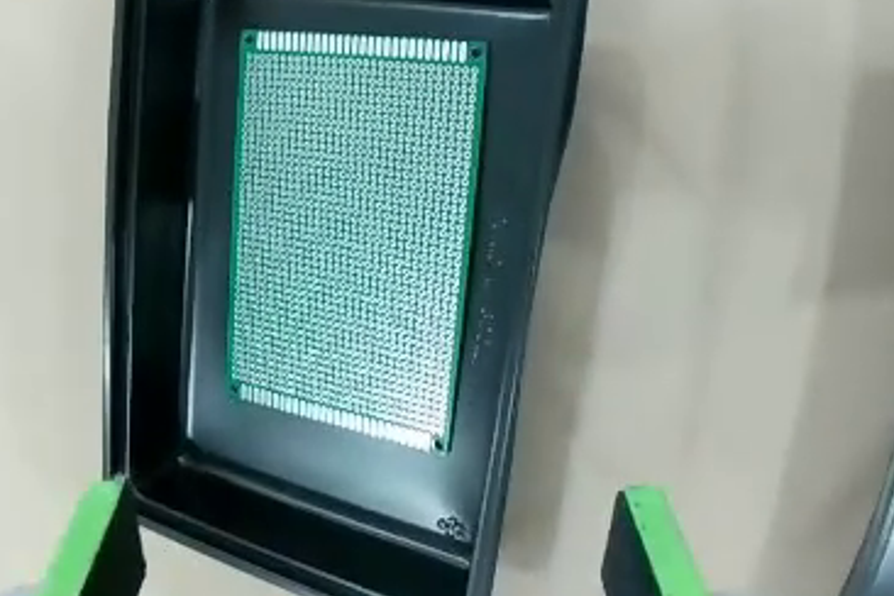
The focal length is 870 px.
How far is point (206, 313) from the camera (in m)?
0.29
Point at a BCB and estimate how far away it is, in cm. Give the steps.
Pixel: (352, 240)
Edges: (339, 429), (364, 34)
Apparent span = √((364 − 339)² + (429 − 34)²) = 396 px
Real span ≈ 12.2 cm
Depth = focal length × real span ÷ apparent span = 870 × 12.2 ÷ 396 = 26.8 cm
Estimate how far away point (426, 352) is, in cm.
25.5
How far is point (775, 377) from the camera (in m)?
0.21
